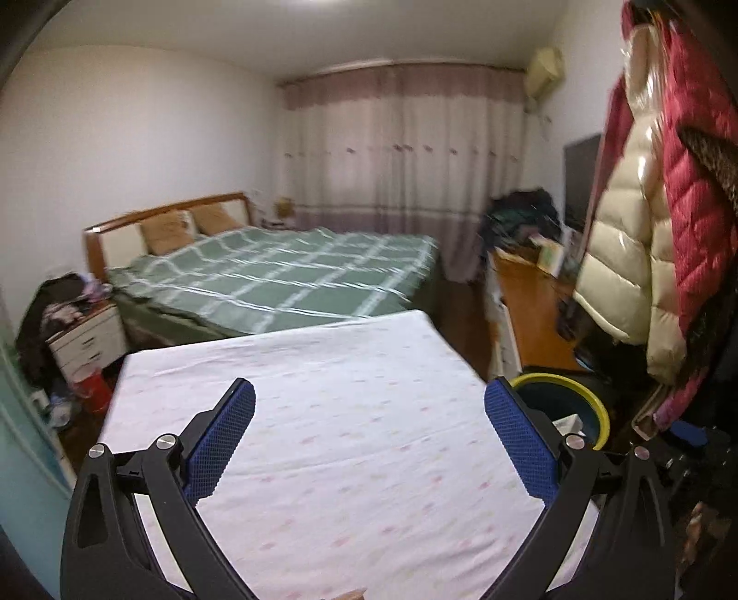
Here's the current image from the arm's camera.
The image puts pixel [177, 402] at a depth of 0.36 m.
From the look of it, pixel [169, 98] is 1.62 m from the camera.
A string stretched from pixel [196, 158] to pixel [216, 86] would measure 0.92 m.
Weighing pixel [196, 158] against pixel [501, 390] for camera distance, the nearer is pixel [501, 390].
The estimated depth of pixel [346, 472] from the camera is 0.28 m.
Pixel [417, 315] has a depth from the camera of 0.59 m.
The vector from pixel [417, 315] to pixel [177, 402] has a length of 0.49 m.
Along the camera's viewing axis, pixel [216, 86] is 2.06 m out.
